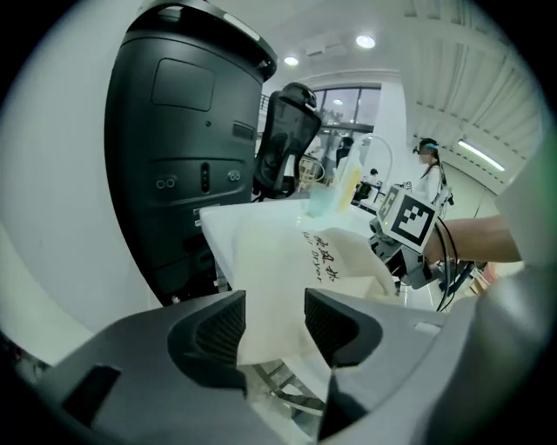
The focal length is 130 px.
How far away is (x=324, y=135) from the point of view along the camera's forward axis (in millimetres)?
4835

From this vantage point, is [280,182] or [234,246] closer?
[234,246]

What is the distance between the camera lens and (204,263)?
46.6 centimetres

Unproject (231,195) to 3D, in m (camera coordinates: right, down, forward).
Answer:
(-0.172, -0.103, 0.470)

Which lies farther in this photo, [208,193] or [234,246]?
[208,193]

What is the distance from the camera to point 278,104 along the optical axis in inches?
24.29

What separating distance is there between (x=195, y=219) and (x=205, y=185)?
0.365ft

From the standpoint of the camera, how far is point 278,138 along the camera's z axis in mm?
793

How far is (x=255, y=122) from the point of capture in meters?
0.426

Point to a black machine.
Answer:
(191, 147)

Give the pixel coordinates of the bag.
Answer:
[286, 279]

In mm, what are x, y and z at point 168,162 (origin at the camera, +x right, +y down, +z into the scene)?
(-269, -149, 251)

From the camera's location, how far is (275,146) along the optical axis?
831 mm

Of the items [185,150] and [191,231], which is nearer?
[185,150]

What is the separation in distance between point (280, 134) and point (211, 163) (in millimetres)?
637

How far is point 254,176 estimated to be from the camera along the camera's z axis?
0.866 metres

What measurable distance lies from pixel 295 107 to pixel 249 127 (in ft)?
1.742

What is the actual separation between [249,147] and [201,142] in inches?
7.79

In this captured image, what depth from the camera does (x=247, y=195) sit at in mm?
546
